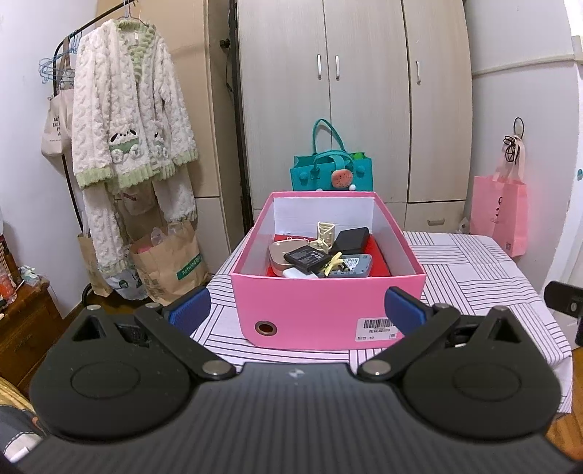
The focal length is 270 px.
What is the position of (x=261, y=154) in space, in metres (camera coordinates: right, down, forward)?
(-0.144, -0.296, 1.095)

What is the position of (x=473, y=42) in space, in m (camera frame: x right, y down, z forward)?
(0.868, -0.890, 0.882)

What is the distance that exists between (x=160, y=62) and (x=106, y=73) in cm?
29.6

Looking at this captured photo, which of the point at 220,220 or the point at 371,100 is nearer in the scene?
the point at 371,100

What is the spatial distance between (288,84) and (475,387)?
1119 mm

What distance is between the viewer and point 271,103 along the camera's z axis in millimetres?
1015

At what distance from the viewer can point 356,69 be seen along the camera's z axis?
3.148 feet

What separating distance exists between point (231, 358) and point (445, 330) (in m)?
0.29

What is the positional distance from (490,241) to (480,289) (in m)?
0.22

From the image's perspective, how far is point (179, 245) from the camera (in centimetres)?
110.3

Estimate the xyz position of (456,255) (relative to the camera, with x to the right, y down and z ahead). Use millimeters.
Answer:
(326, 60, 484)

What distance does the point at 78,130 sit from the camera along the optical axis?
598mm

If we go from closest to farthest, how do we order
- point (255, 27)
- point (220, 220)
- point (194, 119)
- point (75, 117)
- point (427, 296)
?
point (427, 296) < point (75, 117) < point (255, 27) < point (194, 119) < point (220, 220)

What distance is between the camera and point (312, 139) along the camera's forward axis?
1075 millimetres

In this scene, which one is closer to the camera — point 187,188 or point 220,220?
point 187,188

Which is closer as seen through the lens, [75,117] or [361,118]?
[75,117]

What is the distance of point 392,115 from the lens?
3.398ft

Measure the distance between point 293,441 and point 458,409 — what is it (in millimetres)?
35

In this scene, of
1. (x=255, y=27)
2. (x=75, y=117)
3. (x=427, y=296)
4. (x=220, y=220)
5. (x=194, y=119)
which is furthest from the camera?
(x=220, y=220)

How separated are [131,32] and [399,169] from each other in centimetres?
126.7

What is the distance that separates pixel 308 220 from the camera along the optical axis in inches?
21.35

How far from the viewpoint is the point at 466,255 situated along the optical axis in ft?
1.57

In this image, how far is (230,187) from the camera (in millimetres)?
1340
